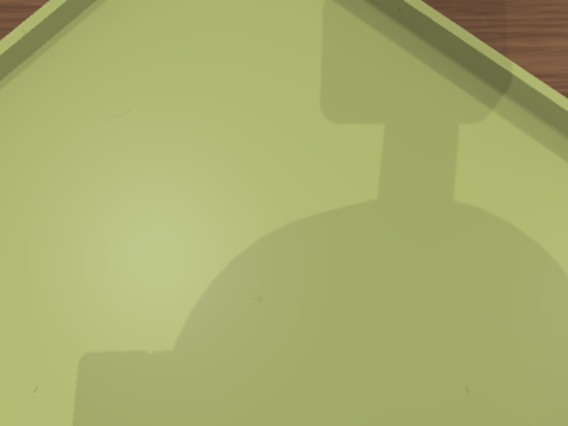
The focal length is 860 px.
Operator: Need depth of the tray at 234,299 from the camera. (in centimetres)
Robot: 23.3 cm
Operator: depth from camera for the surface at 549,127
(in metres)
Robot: 0.266 m
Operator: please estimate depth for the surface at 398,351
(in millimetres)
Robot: 230 mm
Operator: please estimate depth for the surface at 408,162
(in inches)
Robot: 10.1 in
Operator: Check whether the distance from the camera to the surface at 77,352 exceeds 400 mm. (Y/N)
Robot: N
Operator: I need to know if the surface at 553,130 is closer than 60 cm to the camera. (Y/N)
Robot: Y
